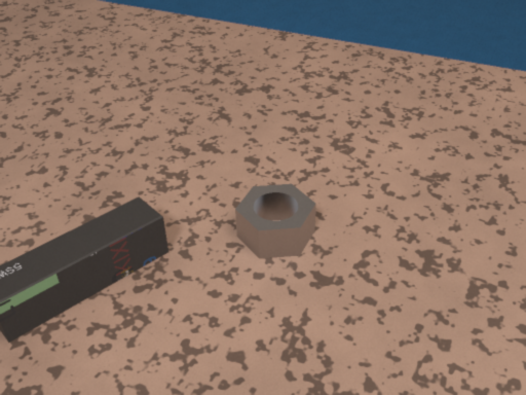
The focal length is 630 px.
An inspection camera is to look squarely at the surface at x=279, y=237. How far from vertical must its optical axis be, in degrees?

90 deg.

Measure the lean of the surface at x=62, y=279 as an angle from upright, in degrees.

0 deg.

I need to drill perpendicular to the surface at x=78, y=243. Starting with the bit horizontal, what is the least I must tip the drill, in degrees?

90 deg.

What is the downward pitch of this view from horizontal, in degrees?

38 deg.

